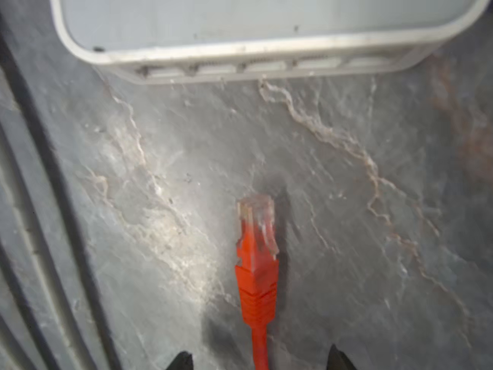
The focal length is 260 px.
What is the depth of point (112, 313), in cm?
10.8
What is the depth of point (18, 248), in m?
0.107
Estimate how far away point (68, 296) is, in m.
0.109
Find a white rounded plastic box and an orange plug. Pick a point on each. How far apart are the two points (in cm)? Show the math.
White rounded plastic box: at (152, 40), depth ~ 6.4 cm
Orange plug: at (256, 272), depth ~ 8.3 cm
Difference across the image ~ 6.3 cm
Depth difference = 8.3 - 6.4 = 1.9 cm
Straight-line distance = sqrt(difference across the image**2 + depth difference**2) = sqrt(6.3**2 + 1.9**2) = 6.6 cm
